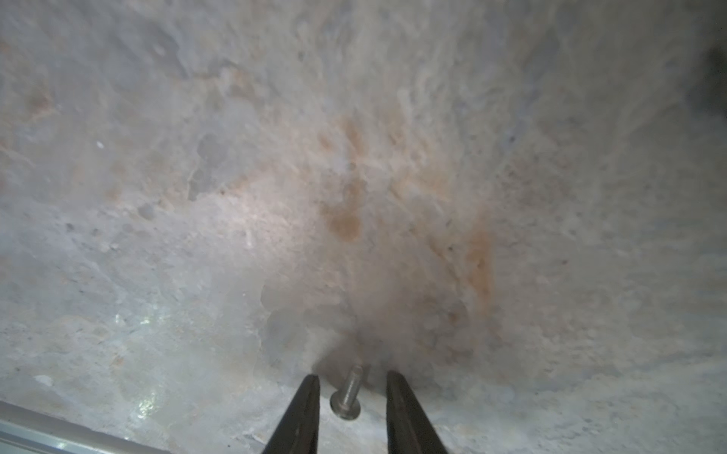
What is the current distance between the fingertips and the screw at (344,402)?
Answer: 0.007 metres
